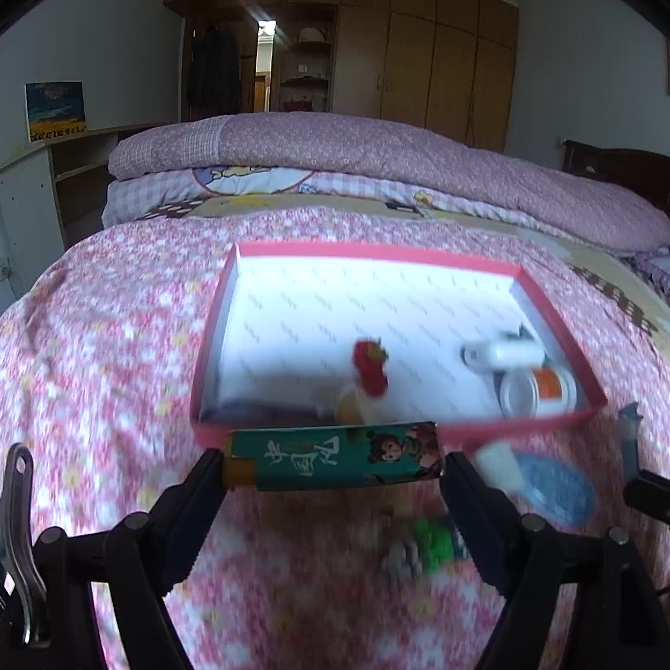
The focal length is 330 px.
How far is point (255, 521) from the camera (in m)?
0.152
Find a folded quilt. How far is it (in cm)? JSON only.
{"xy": [400, 156], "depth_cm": 62.8}
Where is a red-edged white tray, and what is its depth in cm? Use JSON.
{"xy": [373, 251], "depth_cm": 27.4}
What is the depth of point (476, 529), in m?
0.078
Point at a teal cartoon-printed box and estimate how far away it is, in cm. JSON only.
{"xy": [336, 462], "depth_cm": 10.6}
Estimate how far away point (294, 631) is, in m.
0.117
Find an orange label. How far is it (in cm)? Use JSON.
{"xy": [548, 384], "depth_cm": 17.4}
